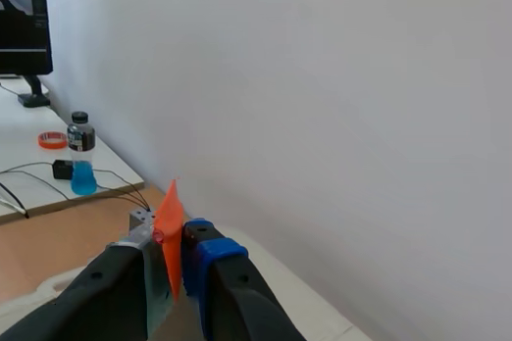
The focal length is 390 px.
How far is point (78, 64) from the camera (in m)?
1.34
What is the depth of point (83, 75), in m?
1.33
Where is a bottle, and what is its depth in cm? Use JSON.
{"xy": [80, 132], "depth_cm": 95.4}
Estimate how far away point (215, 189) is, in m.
0.94
